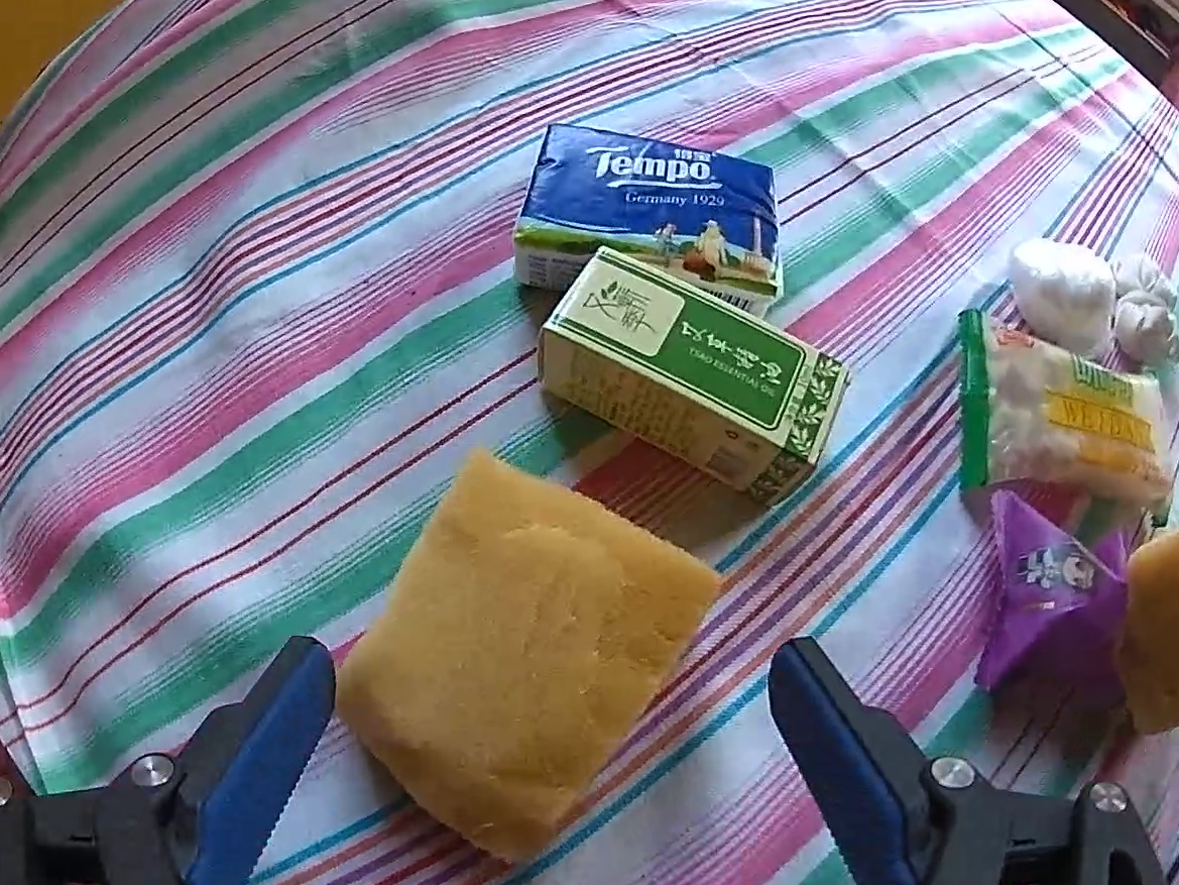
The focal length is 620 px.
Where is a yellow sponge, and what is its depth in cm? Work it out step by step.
Pixel: (533, 622)
Endpoints: (393, 583), (630, 728)
Apparent span = sqrt((630 - 393)^2 + (728 - 583)^2) = 278 px
Real span ≈ 5.3 cm
Distance = focal length * real span / apparent span = 620 * 5.3 / 278 = 11.8 cm
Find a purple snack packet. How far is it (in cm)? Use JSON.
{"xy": [1059, 622], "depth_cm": 11.2}
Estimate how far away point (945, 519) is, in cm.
15.4
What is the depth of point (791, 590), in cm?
14.8
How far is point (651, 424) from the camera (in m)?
0.154
